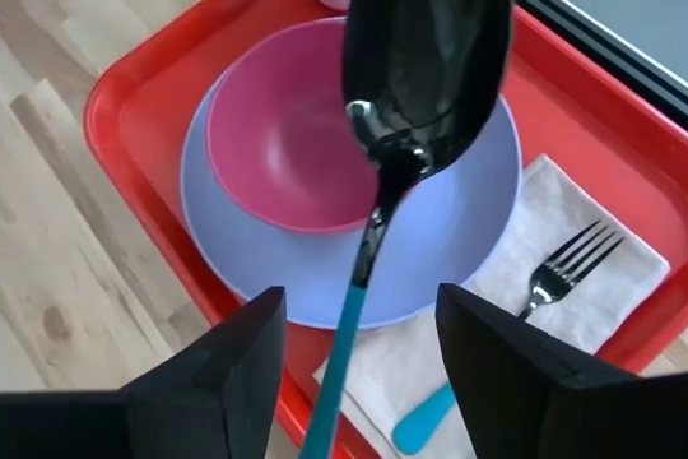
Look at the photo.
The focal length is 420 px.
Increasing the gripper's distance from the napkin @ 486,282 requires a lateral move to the left.
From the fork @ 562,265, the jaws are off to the left as seen in the photo.
